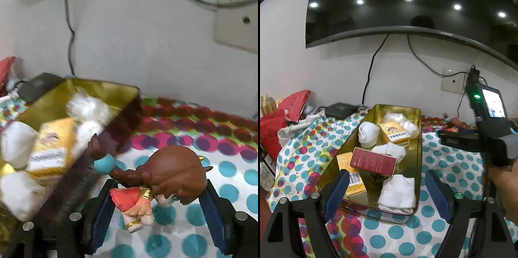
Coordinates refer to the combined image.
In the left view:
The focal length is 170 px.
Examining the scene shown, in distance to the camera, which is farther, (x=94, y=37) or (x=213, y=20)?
(x=94, y=37)

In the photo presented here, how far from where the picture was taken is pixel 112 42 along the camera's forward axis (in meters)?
0.294

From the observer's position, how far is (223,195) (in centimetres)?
15.3

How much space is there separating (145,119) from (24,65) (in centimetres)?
49.2

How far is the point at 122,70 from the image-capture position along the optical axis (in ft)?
1.055

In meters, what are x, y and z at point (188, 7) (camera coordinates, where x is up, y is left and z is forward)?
(0.179, -0.076, 0.192)

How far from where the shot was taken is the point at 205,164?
7.40 inches

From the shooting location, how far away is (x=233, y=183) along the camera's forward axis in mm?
161

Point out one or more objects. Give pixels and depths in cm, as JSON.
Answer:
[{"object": "tray", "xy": [119, 122], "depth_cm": 20.2}, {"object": "small figurine", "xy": [158, 181], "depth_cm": 8.8}]

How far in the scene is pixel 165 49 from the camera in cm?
25.5

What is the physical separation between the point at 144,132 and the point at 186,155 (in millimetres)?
155

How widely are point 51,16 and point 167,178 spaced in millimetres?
429

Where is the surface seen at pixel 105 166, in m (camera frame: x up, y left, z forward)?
(-0.019, 0.013, 0.089)

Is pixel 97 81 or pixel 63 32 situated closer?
pixel 97 81

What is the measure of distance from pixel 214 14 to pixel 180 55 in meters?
0.089

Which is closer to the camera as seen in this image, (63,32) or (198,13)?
(198,13)

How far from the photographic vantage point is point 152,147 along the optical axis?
0.221 meters

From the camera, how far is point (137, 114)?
0.795ft
